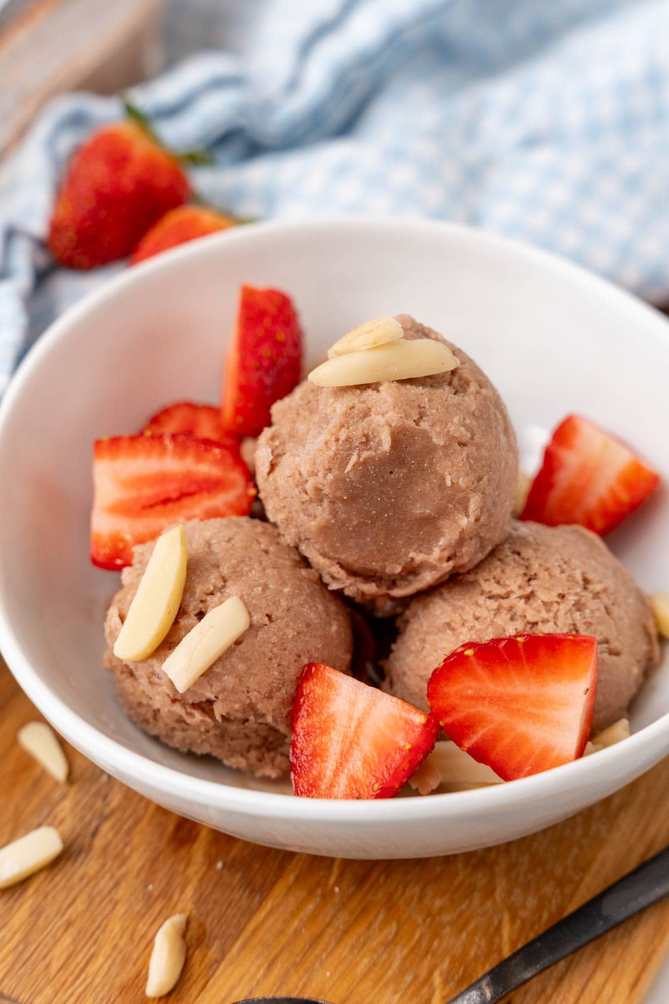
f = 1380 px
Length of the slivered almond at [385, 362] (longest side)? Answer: 2.4 centimeters
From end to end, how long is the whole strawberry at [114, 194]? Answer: 3.8 centimeters
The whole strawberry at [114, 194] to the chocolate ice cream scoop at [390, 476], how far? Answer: 14.2 centimeters
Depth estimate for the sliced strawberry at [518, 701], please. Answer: 21.7 centimeters
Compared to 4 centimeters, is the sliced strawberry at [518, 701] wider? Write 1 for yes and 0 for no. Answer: 0
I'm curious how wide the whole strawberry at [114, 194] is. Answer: 2.5 centimeters
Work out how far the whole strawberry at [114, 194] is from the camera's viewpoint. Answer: 33.3 centimeters
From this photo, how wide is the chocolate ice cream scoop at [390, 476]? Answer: 4.5 centimeters
